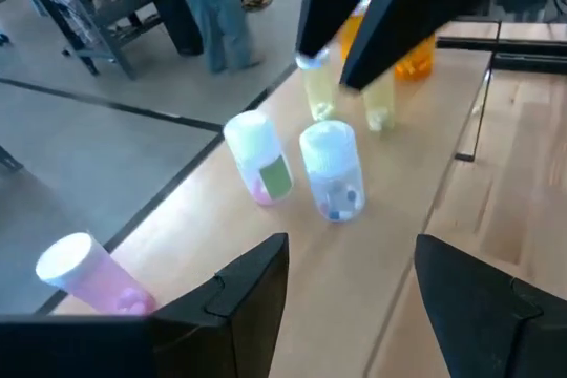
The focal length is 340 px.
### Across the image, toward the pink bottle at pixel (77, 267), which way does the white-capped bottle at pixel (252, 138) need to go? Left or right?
left

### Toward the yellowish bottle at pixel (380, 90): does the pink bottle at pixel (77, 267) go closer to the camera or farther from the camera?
farther

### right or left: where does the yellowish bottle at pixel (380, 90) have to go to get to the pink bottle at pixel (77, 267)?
left

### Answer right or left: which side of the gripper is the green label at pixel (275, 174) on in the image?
left

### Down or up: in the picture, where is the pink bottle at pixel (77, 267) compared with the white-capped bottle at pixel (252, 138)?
down

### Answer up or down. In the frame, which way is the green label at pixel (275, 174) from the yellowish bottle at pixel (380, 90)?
down

